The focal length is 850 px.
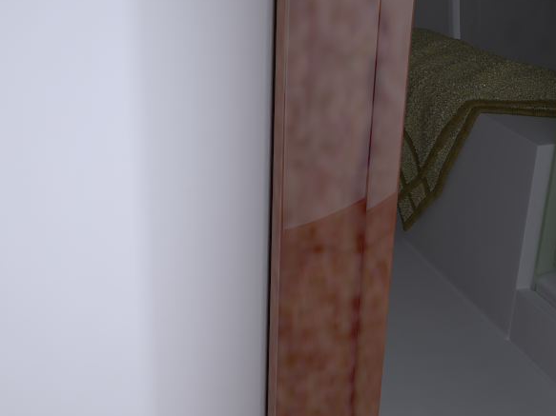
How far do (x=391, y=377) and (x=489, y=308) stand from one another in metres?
0.34

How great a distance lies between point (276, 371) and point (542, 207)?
52.4 inches

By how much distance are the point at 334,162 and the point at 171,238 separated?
0.41 ft

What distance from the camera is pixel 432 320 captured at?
6.45 ft

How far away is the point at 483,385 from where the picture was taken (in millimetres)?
1742

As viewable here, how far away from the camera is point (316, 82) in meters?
0.50

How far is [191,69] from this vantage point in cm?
53

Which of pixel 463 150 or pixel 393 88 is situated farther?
pixel 463 150

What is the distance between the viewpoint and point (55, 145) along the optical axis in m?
0.52

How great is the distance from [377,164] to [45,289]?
0.23 m

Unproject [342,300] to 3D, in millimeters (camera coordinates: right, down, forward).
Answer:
(43, 61, 566)

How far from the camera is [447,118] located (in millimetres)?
1987

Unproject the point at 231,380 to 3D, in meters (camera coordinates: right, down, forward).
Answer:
(-0.04, 0.13, 0.63)

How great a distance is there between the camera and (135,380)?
60cm

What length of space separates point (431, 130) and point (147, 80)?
161cm

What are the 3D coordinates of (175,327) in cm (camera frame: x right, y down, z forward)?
(-7, 9, 60)

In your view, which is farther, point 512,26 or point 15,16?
point 512,26

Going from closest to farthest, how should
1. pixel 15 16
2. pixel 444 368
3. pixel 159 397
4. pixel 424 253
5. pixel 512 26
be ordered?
pixel 15 16 < pixel 159 397 < pixel 444 368 < pixel 424 253 < pixel 512 26

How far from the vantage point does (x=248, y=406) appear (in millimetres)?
645

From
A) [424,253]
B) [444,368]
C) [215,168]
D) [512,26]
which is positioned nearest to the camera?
[215,168]

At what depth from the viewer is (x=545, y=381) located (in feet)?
5.78

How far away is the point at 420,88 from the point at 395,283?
19.1 inches

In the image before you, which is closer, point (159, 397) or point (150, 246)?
point (150, 246)
